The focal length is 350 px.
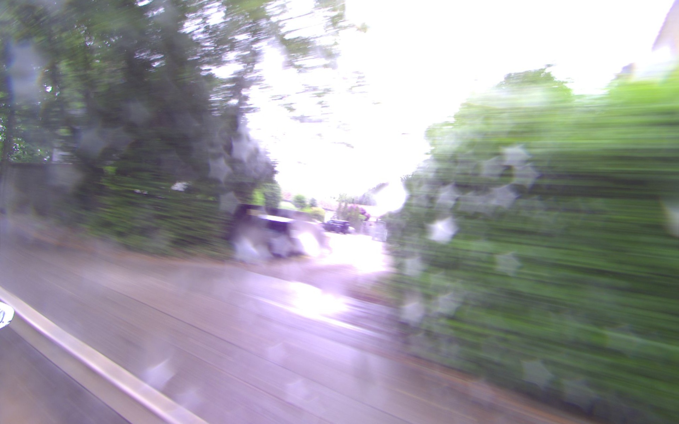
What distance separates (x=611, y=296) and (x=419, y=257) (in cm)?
195

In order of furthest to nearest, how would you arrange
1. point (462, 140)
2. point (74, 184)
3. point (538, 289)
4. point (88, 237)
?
point (74, 184) → point (88, 237) → point (462, 140) → point (538, 289)

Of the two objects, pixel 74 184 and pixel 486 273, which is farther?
pixel 74 184

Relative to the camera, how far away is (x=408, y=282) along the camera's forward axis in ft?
14.5

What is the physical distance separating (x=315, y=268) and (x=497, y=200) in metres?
8.58

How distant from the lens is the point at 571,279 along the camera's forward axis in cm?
284

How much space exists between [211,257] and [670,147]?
9.63 meters

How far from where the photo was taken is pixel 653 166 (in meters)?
2.56

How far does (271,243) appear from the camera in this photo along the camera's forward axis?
13.1 meters

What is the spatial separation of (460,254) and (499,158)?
1011mm

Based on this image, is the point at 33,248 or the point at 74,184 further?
the point at 74,184

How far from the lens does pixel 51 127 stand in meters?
9.50

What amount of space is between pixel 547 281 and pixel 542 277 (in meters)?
0.06

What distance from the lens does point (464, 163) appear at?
3.80 metres

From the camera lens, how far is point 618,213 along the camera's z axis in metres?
2.77

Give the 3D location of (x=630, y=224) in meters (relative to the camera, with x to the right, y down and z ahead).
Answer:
(2.31, 0.03, 2.79)

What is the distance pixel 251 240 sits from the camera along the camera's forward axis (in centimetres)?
1159

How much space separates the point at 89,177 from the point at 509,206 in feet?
33.2

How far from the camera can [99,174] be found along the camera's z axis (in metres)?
9.50

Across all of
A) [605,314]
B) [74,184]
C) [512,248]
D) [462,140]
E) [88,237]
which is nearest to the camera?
[605,314]

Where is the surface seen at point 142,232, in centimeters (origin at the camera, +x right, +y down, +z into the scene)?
(-511, 27, 899)

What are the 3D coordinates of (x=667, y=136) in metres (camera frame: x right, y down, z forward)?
(2.42, -0.60, 2.58)

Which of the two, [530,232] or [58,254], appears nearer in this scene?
[530,232]
